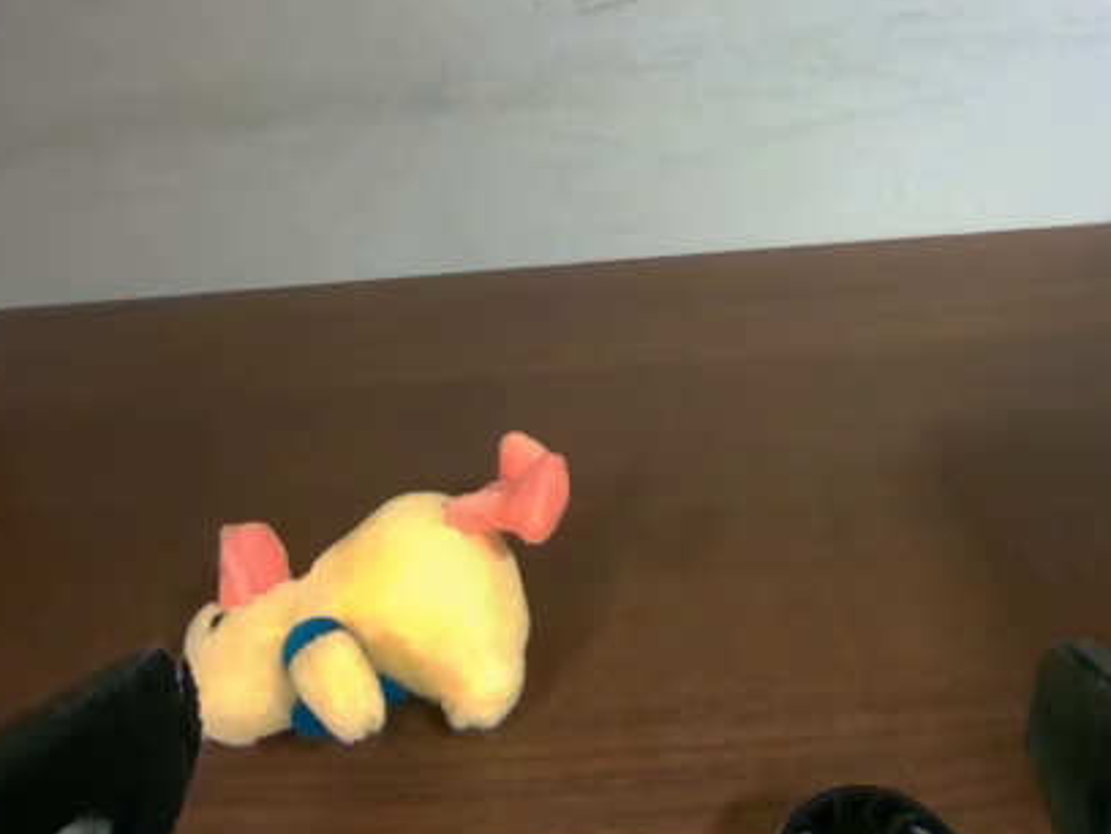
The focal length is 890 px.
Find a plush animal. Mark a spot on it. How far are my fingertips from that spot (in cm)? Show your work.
Where the fingertips would meet: pixel (611, 691), depth ~ 9.5 cm
Plush animal: pixel (401, 622), depth ~ 28.3 cm
Forward = object depth - fingertip depth = 28.3 - 9.5 = 18.8 cm
Right of the fingertips ~ -6.9 cm
Down from the fingertips ~ 4.4 cm
Distance = sqrt(forward**2 + right**2 + down**2) = sqrt(18.8**2 + (-6.9)**2 + 4.4**2) = 20.5 cm
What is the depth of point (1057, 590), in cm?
32.2
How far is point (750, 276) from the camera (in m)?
0.582
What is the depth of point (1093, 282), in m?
0.526
